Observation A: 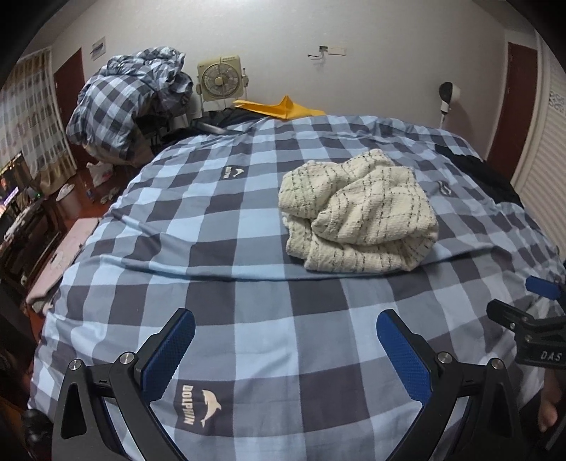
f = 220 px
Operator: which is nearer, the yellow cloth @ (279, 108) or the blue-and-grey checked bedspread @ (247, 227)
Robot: the blue-and-grey checked bedspread
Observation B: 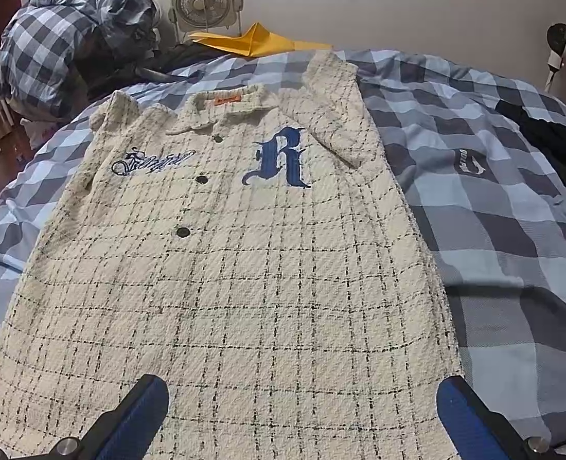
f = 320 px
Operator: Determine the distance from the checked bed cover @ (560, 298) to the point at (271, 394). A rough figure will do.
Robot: roughly 13 inches
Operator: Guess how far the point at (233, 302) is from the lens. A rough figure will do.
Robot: Maybe 11 inches.
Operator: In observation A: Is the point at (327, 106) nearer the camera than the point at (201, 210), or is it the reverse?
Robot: the point at (201, 210)
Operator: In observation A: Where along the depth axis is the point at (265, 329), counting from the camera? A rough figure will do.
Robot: Looks like 10 inches.
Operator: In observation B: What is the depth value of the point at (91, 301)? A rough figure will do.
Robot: 11 inches from the camera.
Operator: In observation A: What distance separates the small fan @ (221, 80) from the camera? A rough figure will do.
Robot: The depth is 53 inches.
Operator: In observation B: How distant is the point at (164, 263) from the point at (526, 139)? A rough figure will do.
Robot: It comes to 28 inches.
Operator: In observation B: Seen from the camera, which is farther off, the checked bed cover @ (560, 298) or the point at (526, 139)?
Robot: I'd go with the point at (526, 139).
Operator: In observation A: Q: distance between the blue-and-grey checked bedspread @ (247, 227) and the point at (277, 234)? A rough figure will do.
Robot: 2 inches or so.
